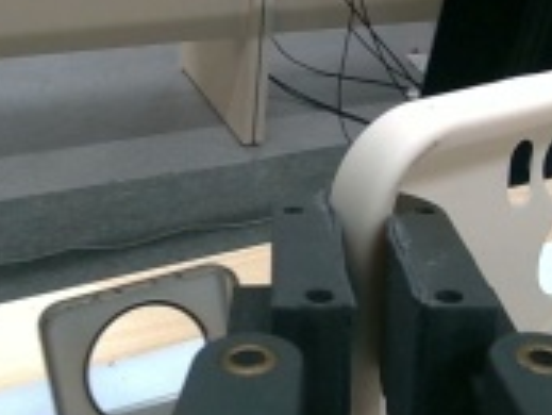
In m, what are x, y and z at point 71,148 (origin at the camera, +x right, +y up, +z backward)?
(-0.560, 0.163, -1.921)

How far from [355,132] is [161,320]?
1.639 meters

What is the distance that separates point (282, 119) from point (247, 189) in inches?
14.82

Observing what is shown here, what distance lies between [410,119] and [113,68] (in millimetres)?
2363

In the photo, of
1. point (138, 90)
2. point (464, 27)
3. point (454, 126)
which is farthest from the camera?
point (138, 90)

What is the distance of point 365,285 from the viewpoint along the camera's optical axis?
10.7cm

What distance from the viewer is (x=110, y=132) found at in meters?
1.999

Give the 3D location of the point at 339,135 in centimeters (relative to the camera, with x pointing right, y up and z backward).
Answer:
(19.1, 21.3, -205.4)

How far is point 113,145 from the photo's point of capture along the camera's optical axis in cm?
194.3

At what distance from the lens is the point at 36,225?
5.336 ft

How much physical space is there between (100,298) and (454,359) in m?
0.207

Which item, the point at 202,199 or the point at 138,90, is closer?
the point at 202,199

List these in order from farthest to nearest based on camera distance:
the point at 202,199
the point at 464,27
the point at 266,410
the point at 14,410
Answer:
the point at 202,199, the point at 464,27, the point at 14,410, the point at 266,410

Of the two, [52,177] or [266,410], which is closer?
[266,410]

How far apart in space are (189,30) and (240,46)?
0.577ft

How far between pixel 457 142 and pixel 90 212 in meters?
1.629

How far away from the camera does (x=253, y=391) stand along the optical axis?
6.6 centimetres

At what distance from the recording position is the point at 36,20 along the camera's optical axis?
1566 millimetres

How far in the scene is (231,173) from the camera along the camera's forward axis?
6.096 ft

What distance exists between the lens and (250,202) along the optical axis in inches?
69.26

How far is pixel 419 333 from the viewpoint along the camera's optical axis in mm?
77

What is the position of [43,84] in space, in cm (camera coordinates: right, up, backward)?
(-74.1, 39.3, -222.7)

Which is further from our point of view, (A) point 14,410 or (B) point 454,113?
(A) point 14,410
